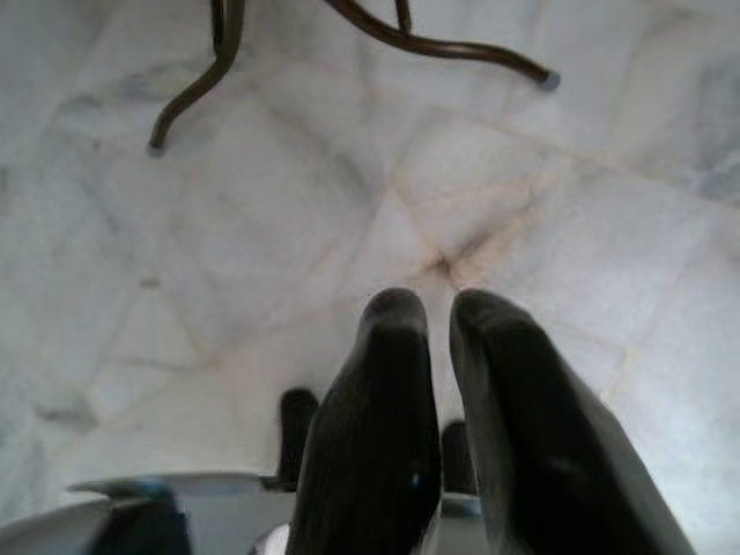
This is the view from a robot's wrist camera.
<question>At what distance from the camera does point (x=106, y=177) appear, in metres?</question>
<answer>about 0.844 m</answer>
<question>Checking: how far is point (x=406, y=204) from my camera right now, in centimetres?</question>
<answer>about 69.2 cm</answer>
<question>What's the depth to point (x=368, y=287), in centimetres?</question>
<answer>about 68.1 cm</answer>
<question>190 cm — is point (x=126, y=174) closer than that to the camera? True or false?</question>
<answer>true</answer>
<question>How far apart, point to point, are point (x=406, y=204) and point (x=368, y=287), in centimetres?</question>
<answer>about 13.5 cm</answer>
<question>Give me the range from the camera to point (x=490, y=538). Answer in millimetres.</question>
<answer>about 69 mm</answer>
